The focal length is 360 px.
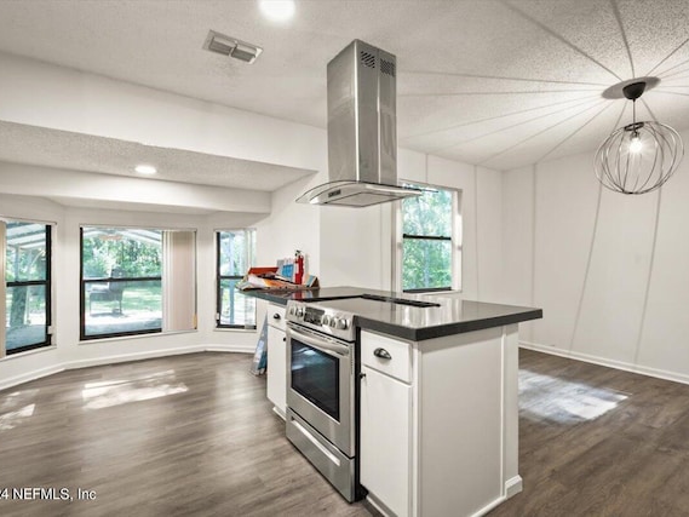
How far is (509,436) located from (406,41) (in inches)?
94.5

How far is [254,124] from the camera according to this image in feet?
10.7

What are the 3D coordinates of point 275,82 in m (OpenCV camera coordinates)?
(-0.53, -1.34, 2.72)

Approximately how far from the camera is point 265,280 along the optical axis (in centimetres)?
366

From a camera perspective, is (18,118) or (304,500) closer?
(304,500)

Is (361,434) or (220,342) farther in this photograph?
(220,342)

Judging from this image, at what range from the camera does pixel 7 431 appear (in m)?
2.70

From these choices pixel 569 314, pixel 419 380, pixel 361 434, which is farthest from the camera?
pixel 569 314

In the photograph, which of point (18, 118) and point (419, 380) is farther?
point (18, 118)

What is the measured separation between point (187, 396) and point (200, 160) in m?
2.19

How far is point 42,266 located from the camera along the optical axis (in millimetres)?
4174

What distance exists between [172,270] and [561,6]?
16.2 ft

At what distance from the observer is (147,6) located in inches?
75.6

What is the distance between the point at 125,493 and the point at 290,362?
1.17m

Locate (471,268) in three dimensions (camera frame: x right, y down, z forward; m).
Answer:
(1.79, 0.14, 4.97)

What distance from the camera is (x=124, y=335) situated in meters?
4.61

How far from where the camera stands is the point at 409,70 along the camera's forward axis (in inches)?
99.9

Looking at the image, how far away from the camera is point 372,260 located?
399 centimetres

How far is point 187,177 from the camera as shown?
3.89m

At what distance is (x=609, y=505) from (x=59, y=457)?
3317 millimetres

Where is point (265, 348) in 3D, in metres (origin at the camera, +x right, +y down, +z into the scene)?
(-0.88, 1.01, 4.02)

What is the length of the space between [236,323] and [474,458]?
3935 mm

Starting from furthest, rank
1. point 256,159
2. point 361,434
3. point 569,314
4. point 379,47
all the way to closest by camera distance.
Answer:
point 569,314 > point 256,159 > point 379,47 > point 361,434
